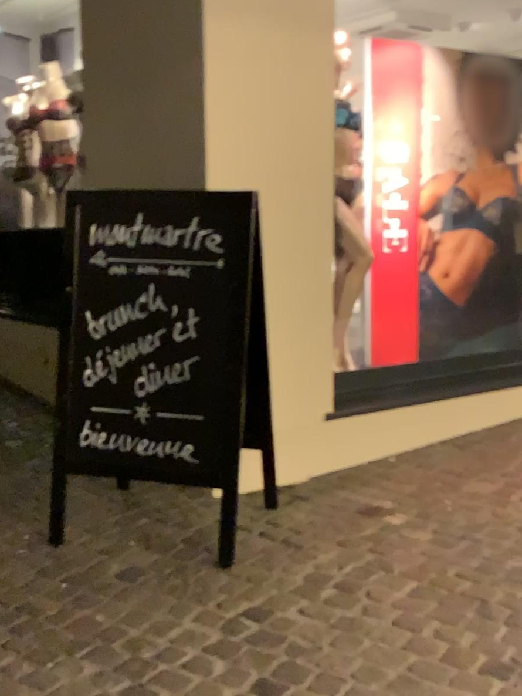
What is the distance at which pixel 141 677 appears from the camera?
2.36 m

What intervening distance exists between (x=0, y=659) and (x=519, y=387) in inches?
129

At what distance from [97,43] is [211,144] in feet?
2.73

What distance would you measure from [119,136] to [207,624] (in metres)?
2.18

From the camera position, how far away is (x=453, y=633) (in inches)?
102

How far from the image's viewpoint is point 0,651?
8.17 feet

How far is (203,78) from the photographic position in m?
3.48

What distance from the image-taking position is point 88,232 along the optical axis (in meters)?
3.20

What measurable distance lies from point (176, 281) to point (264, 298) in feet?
2.36

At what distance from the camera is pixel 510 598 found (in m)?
2.80

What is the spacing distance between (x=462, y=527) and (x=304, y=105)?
180 centimetres

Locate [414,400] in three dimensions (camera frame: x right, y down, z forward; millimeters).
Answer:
(742, 253, 4467)

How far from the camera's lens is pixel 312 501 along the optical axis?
12.2 ft

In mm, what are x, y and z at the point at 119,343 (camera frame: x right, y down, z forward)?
(-489, -17, 3173)

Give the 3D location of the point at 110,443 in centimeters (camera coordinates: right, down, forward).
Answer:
(-52, 33, 316)

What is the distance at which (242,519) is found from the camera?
3.51 meters

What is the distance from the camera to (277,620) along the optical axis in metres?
2.67
